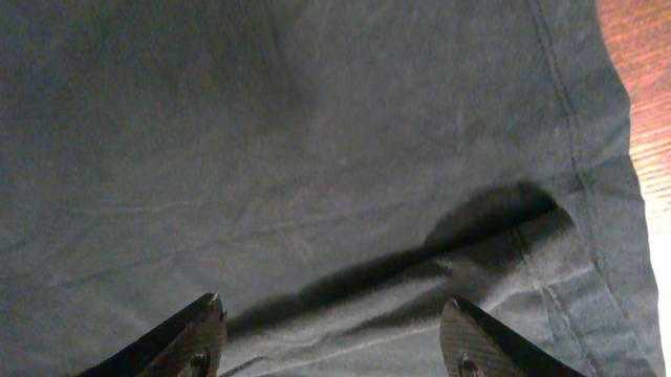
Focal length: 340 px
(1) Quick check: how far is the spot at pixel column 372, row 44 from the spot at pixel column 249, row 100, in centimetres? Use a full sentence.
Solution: The straight-line distance between the spot at pixel column 372, row 44 and the spot at pixel column 249, row 100 is 7 centimetres.
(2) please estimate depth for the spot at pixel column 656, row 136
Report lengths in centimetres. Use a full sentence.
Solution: From the lens, the spot at pixel column 656, row 136 is about 15 centimetres away.
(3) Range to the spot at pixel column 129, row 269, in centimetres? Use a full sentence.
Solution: From the viewpoint of this photo, the spot at pixel column 129, row 269 is 22 centimetres away.
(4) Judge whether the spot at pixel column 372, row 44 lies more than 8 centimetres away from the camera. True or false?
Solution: True
